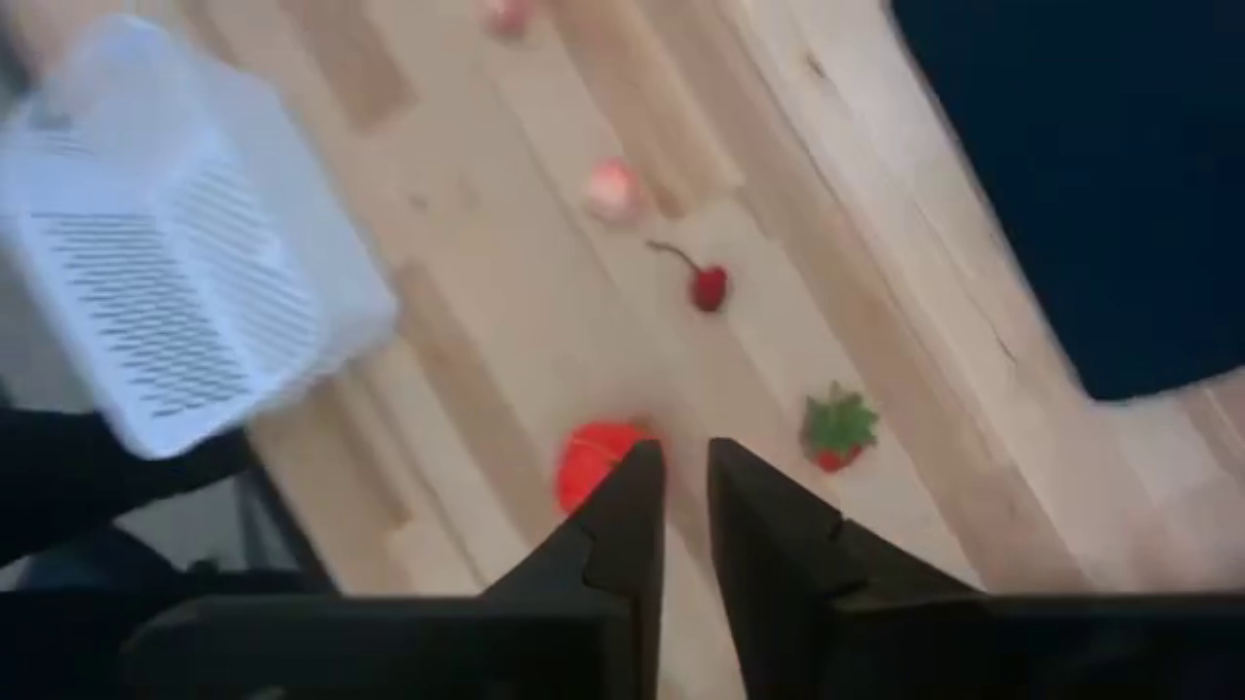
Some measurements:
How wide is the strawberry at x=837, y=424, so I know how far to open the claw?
4.2 centimetres
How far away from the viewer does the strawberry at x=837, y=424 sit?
33.0 centimetres
